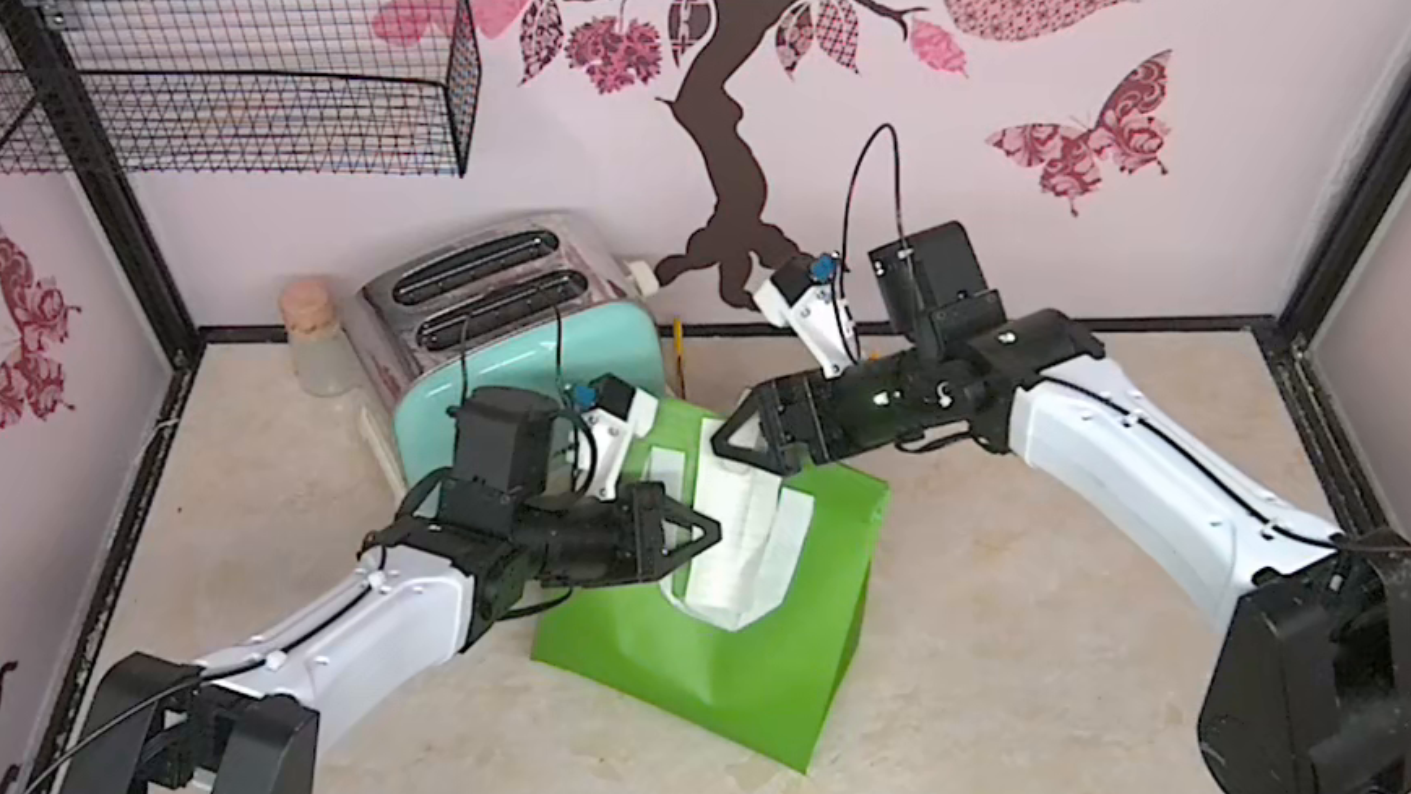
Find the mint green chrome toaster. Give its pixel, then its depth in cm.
(543, 301), 100.4 cm
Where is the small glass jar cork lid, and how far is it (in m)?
(314, 306), 1.105 m
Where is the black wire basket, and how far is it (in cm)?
(44, 77), 97.8 cm
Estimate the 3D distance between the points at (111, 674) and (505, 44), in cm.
70.0
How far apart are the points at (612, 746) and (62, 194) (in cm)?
70.2
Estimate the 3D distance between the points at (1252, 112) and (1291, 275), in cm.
21.8
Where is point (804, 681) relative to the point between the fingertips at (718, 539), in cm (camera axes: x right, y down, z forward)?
6.3, 10.4, -0.9
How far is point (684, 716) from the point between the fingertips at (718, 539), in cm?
14.2
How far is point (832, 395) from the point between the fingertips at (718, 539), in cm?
14.7
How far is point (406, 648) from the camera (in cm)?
61.8
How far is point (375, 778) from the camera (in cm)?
92.7
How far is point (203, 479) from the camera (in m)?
1.111
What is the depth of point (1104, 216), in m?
1.192
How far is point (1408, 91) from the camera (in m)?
1.050
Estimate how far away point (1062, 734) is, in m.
0.945
